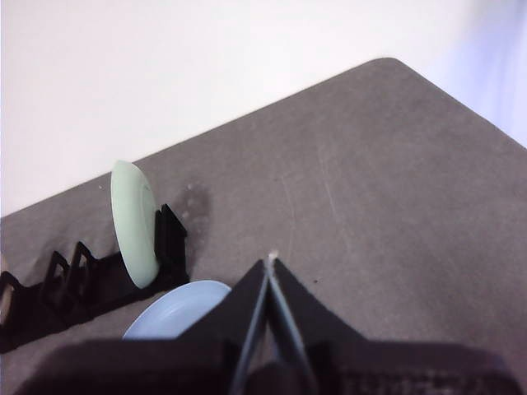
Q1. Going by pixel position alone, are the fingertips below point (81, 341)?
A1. no

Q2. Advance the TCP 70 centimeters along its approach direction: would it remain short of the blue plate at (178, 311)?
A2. no

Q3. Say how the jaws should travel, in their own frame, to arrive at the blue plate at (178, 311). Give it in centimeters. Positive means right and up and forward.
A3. (-13.1, -27.6, 32.5)

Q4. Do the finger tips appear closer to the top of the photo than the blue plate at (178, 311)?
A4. yes

